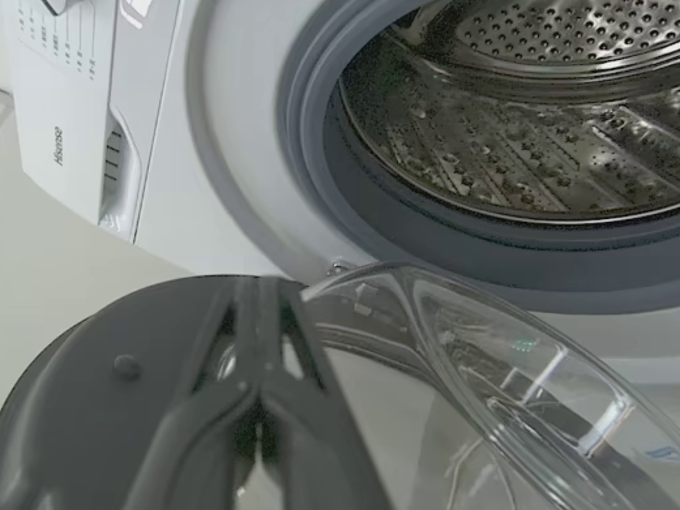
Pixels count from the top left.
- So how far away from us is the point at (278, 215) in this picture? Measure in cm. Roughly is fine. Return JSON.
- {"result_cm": 56}
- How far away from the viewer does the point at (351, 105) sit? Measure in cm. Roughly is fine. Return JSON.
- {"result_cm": 55}
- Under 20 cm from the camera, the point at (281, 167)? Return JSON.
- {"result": false}
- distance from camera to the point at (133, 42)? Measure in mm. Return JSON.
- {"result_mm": 400}
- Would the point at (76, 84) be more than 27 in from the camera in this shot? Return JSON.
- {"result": false}
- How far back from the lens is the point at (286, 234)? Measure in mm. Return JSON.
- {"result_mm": 572}
